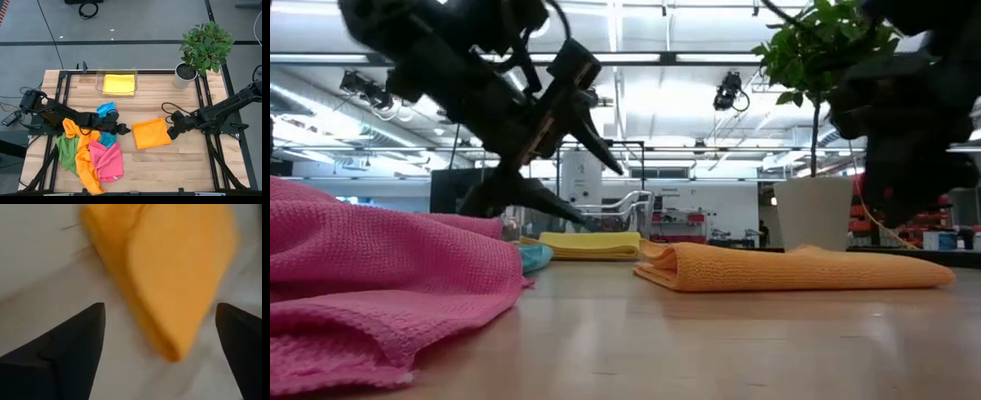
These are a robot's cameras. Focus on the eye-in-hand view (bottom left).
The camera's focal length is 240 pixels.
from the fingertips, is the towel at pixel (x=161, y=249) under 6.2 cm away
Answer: No.
